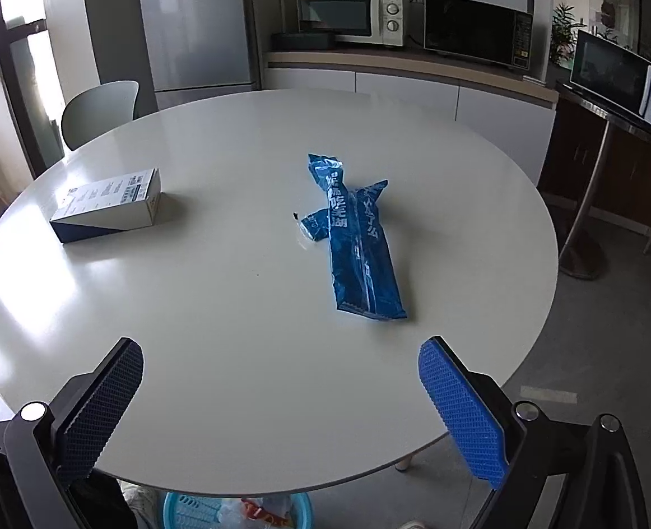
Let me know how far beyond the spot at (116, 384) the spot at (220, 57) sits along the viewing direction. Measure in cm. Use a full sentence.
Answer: Along the depth axis, the spot at (220, 57) lies beyond the spot at (116, 384) by 104.8 centimeters.
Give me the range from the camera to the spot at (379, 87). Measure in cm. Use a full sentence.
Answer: From the viewpoint of this photo, the spot at (379, 87) is 115.0 centimeters away.
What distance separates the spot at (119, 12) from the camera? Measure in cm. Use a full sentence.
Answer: The estimated depth of the spot at (119, 12) from the camera is 101.1 centimeters.
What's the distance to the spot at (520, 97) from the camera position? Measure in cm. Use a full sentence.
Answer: In this image, the depth of the spot at (520, 97) is roughly 98.6 centimeters.
